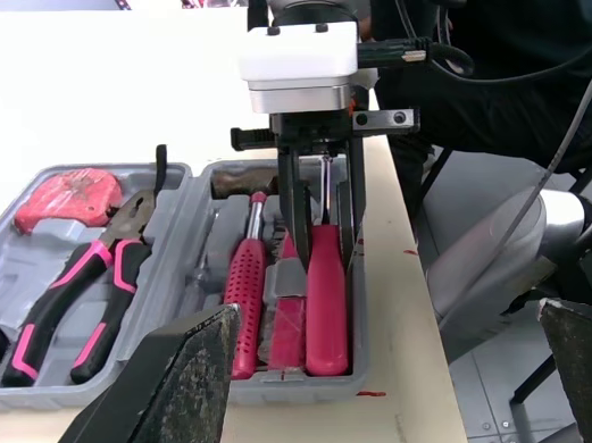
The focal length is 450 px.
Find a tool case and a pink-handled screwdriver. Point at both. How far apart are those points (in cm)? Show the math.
Tool case: at (196, 230), depth ≈ 28.7 cm
Pink-handled screwdriver: at (327, 349), depth ≈ 21.9 cm
Difference in the image plane ≈ 11.0 cm
Depth difference = 28.7 - 21.9 = 6.8 cm
Distance = √(difference in the image plane² + depth difference²) = √(11.0² + 6.8²) = 12.9 cm
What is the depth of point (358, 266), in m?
0.261
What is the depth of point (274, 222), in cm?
29.9
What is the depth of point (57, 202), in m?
0.301
